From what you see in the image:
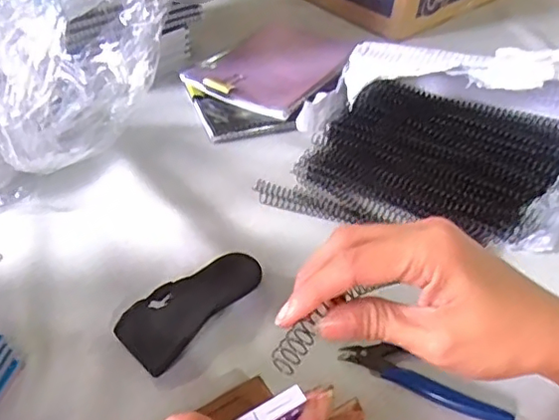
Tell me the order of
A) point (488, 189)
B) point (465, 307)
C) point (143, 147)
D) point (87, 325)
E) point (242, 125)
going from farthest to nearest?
point (242, 125), point (143, 147), point (488, 189), point (87, 325), point (465, 307)

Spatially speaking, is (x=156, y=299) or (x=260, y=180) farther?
(x=260, y=180)

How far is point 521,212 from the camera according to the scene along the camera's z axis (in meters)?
0.536

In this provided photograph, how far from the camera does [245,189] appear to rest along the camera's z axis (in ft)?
1.901

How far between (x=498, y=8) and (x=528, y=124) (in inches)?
18.14

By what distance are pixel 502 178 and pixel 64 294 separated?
407mm

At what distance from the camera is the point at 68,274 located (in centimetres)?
49.8

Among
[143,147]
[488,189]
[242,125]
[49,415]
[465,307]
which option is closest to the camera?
[465,307]

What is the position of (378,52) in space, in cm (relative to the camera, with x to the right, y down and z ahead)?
(9.7, -15.5, 56.7)

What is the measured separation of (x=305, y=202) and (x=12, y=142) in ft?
0.873

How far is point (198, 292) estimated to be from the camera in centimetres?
45.8

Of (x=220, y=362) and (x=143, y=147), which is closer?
(x=220, y=362)

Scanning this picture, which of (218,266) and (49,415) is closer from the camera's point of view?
(49,415)

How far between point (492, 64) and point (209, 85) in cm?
31.9

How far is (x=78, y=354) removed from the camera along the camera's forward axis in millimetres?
438

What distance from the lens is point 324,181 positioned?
585 mm

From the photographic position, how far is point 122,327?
0.448 m

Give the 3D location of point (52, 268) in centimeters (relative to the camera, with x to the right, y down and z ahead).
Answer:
(-19.7, 5.1, 50.3)

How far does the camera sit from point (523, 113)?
59.2 centimetres

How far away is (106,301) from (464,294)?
321 mm

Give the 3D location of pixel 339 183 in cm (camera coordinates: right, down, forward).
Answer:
(6.0, -2.6, 58.0)

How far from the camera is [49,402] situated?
411 millimetres

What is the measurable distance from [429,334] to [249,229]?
30.0cm
